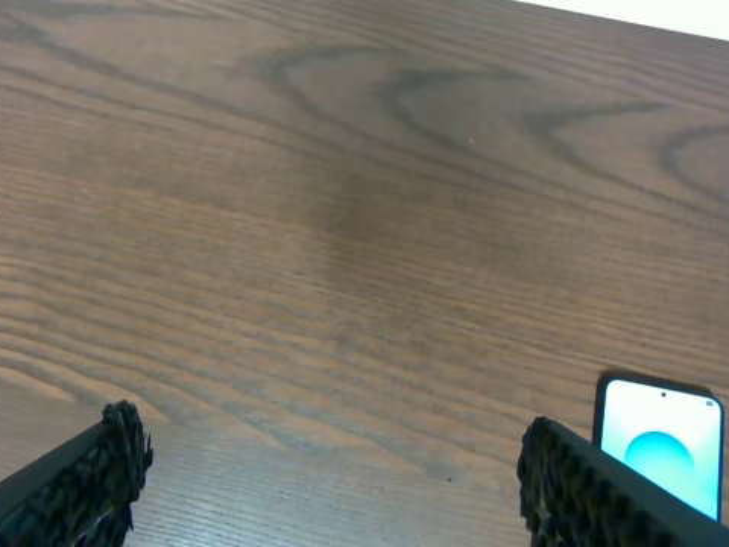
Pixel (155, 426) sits 29.5 cm from the camera.
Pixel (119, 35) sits 35.1 cm from the camera.
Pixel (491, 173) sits 35.0 cm from the camera.
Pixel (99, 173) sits 32.7 cm from the camera.
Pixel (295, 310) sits 31.8 cm from the camera.
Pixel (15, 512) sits 6.0 cm from the camera.
